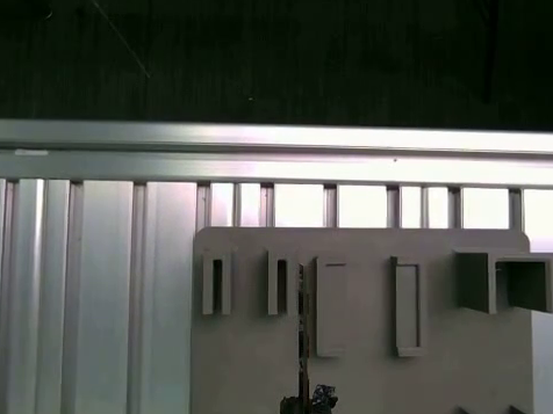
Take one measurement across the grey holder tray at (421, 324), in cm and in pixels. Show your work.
Physical size ≈ 20.7 cm
Edge pixels: (192, 357), (531, 360)
Size in the image = √((531 - 192)² + (360 - 357)²) = 339 px
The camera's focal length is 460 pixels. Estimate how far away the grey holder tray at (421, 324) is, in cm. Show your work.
Distance from the camera = focal length × physical size / size in the image = 460 × 20.7 / 339 = 28.1 cm
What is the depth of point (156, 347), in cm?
27.8
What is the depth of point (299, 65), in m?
1.119
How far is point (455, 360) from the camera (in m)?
0.278
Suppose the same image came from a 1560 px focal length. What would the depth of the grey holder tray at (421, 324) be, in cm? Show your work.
Distance from the camera = focal length × physical size / size in the image = 1560 × 20.7 / 339 = 95.3 cm
